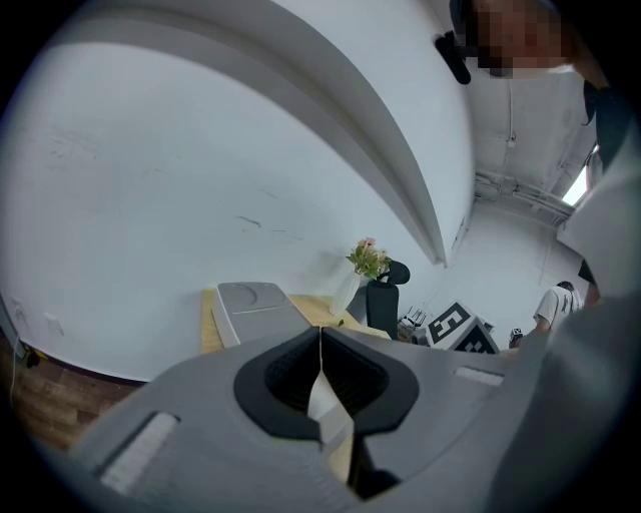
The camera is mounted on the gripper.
The camera depth at the point at (x=204, y=235) is 37.1 centimeters.
Between the point at (x=439, y=258) and the point at (x=214, y=202), the one that comes first in depth is the point at (x=214, y=202).
The point at (x=190, y=213) is at a depth of 32.7 centimeters.
